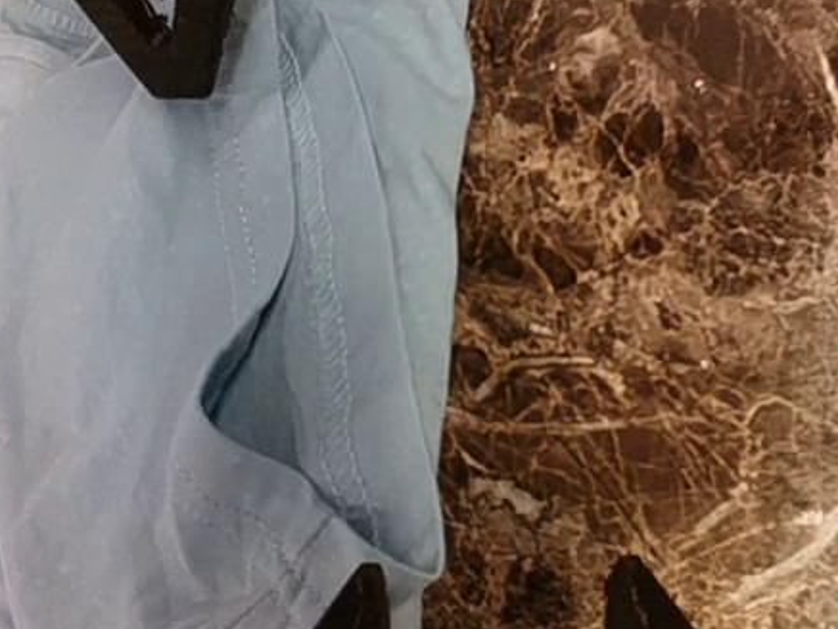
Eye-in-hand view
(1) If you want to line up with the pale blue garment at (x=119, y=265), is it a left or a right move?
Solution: left
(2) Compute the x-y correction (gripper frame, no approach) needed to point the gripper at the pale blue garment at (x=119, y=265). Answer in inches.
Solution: 3.6 to the left, 0.9 up
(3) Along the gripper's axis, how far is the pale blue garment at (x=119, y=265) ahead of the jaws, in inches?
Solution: 2.5
